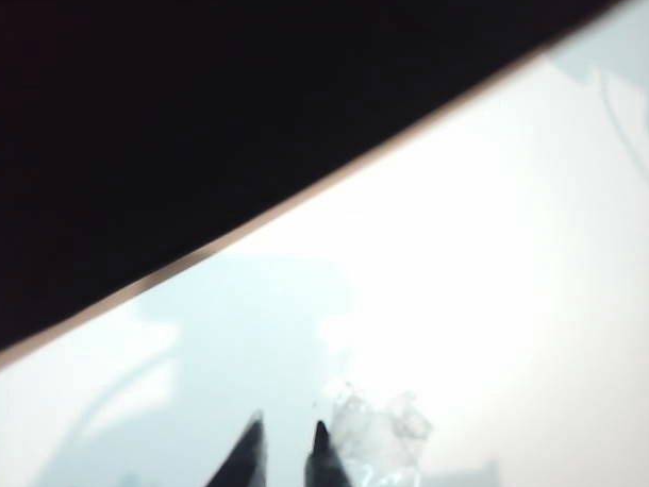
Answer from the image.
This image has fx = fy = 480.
For this photo, is the surface at (542,357) or the surface at (9,262) closer to the camera? Tell me briefly.
Should be the surface at (9,262).
I'd like the distance from the camera to the surface at (350,398). In millimetres, please. Tell me briefly.
Estimated at 192 millimetres.
Depth comparison between the surface at (483,5) and the surface at (166,422): which is farther? Answer in a sentence.
The surface at (483,5) is deeper.
How much is the distance from the surface at (166,422) to the surface at (644,217) in millimetres? Tell me briefly.
Around 257 millimetres.
Tell which is farther away: the surface at (644,217) or the surface at (170,178). Answer in a sentence.
The surface at (644,217) is the more distant one.
